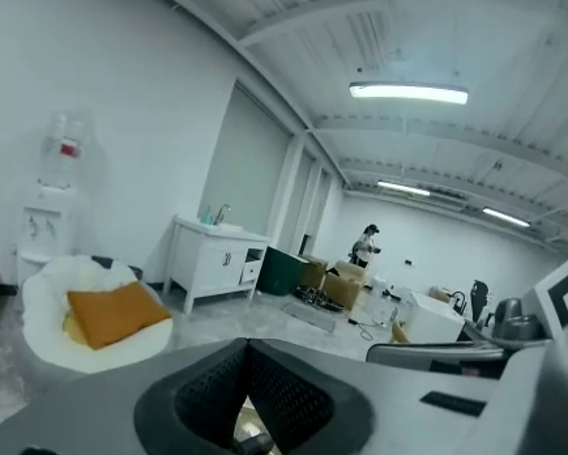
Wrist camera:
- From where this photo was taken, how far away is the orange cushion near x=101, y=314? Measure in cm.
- ~66.6 cm
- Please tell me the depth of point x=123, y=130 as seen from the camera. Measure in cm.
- ~107.5 cm
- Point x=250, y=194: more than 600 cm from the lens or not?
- Nope
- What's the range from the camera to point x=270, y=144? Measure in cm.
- ~272.0 cm
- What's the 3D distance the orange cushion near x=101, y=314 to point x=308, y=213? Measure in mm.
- ~3565 mm
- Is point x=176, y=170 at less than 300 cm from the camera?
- Yep
